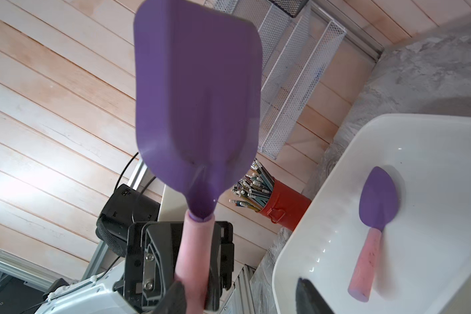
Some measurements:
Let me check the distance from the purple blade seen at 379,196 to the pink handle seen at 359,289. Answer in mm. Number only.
144
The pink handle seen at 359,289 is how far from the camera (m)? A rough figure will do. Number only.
0.28
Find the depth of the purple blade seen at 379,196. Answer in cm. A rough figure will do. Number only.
36
